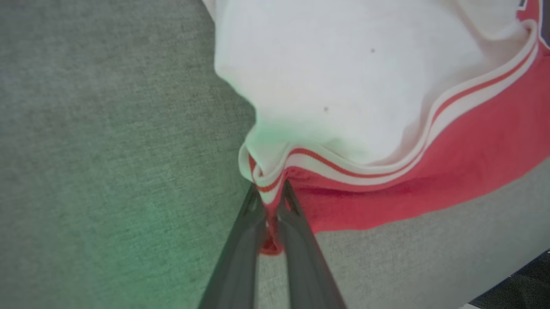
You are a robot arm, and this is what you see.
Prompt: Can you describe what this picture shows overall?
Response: A dark two-pronged gripper reaches in from the bottom edge toward a crumpled piece of white and red fabric with striped trim. The fabric lies on a plain grey surface that has a greenish tint on the left. Something black is partly visible in the bottom right corner.

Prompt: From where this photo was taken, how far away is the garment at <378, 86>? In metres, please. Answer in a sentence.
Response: It's 0.099 m away.

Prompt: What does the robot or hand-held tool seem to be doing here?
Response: Grasping or handling a piece of fabric

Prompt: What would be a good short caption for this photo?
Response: Gripper at a white and red cloth

